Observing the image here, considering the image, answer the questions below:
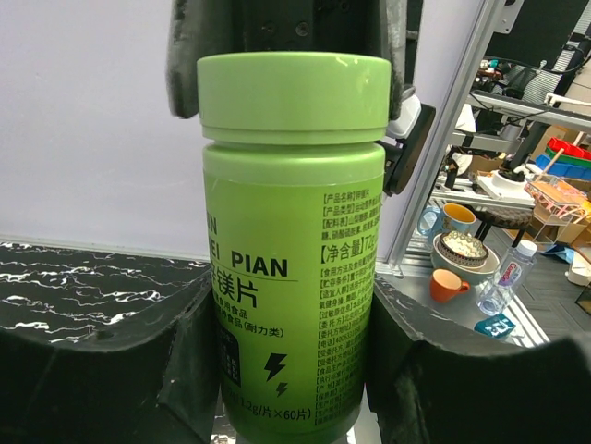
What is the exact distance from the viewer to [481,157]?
128.8 cm

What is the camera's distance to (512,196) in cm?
125.5

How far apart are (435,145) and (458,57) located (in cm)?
16.9

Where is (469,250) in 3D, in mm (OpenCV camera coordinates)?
(396, 57, 820)

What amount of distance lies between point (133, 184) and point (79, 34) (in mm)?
285

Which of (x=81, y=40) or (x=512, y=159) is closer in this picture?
(x=81, y=40)

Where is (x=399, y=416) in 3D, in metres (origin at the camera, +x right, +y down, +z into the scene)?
(0.024, 0.046, 0.085)

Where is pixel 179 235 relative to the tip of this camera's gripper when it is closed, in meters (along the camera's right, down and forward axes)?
(-0.270, 0.004, 0.687)

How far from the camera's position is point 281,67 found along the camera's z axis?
0.071 metres

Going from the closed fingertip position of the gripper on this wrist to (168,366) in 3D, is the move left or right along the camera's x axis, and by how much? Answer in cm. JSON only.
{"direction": "left", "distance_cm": 2.5}

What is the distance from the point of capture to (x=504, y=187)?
1.273 metres

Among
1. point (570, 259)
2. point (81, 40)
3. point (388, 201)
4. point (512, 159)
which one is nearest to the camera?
point (81, 40)

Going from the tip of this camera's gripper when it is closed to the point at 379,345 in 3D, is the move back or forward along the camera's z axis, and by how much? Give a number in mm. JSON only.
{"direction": "back", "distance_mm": 45}

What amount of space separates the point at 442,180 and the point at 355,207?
131.0 cm

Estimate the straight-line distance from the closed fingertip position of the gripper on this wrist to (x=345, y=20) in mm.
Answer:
122

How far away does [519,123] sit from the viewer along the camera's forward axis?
0.817 m

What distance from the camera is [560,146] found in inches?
118.46

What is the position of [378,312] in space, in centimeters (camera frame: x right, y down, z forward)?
(2.4, 2.5, 10.5)

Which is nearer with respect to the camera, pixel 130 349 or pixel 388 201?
pixel 130 349

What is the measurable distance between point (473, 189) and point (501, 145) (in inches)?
21.33

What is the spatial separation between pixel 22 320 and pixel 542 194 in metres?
3.021

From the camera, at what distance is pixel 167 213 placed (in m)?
0.804

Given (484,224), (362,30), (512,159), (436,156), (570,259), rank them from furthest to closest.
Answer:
(570,259)
(484,224)
(512,159)
(436,156)
(362,30)

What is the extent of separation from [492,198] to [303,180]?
137.8cm

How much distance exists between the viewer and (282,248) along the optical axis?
8.5 centimetres

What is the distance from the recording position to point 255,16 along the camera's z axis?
0.159m

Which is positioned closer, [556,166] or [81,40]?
[81,40]
